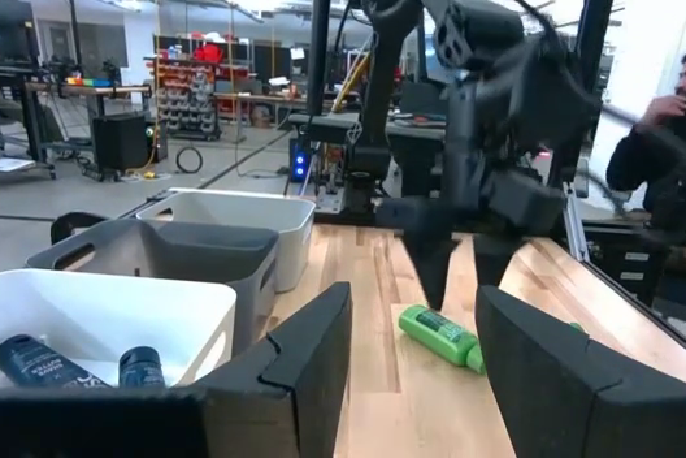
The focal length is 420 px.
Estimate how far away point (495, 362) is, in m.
0.092
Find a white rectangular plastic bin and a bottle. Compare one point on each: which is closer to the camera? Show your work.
White rectangular plastic bin: pixel (96, 315), depth ≈ 35.2 cm
Bottle: pixel (140, 367), depth ≈ 30.3 cm
Compare the depths: 30.3 < 35.2
Closer: bottle
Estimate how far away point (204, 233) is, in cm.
50.9
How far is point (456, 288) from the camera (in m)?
0.564
